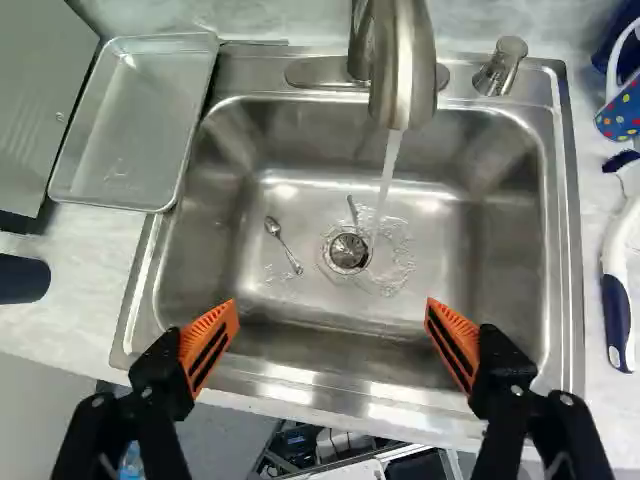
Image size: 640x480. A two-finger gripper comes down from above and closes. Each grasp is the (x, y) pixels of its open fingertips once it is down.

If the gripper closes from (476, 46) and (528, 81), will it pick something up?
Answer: Yes

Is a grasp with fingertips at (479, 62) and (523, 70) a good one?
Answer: Yes

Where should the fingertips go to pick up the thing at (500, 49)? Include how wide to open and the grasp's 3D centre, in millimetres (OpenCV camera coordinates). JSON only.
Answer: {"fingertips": [[477, 68], [527, 67]], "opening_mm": 71, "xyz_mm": [250, -263, 334]}

